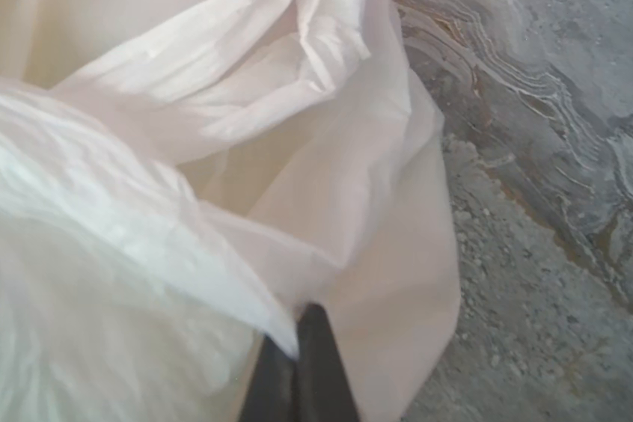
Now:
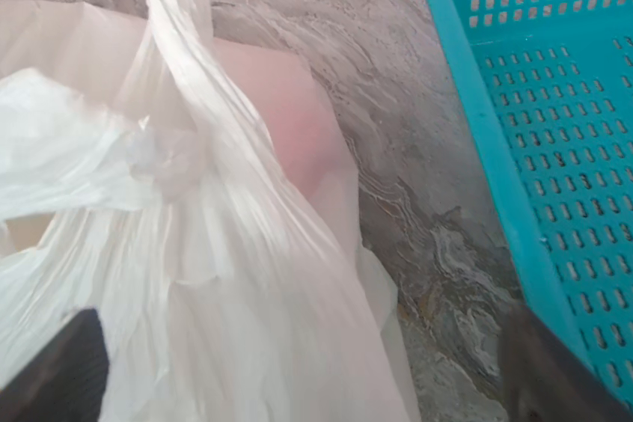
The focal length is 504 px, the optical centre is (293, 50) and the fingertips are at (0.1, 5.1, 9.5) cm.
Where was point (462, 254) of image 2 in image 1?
out of view
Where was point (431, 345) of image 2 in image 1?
[619, 304]
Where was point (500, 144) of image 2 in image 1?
out of view
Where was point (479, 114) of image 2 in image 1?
out of view
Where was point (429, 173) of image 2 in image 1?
[599, 61]
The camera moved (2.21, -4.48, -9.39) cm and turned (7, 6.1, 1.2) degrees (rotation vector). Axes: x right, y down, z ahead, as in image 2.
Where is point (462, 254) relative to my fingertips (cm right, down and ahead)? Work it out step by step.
Same point in image 1: out of view, so can't triangulate
Estimated depth ~ 29.2 cm
Right of the camera ~ 9.8 cm
Down from the camera ~ 11.0 cm
From the fingertips = (right, down, depth) - fingertips = (9.8, 11.0, 29.2) - (0.1, 5.1, 9.5) = (9.7, 5.9, 19.7) cm
Between the fingers? no
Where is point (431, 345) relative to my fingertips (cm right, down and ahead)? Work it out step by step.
Same point in image 1: (619, 304)
Lens distortion: small
With the camera's turn undone = (619, 304) rotated by (-7, -6.1, -1.2) degrees = (572, 361)
Parallax in x = 572 - 431 = 141 px
Pixels from centre = 572 - 293 = 279 px
Depth = (focal length * move right - pixels from centre * move ahead) / parallax = (504 * 2.21 - 279 * (-9.39)) / 141 = (1113.84 - (-2619.81)) / 141 = 3733.65 / 141 = 26.5 cm
Right of the camera ~ 7.3 cm
Down from the camera ~ 14.5 cm
From the fingertips = (right, down, depth) - fingertips = (7.3, 14.5, 26.5) - (0.1, 5.1, 9.5) = (7.2, 9.4, 17.0) cm
Between the fingers? no
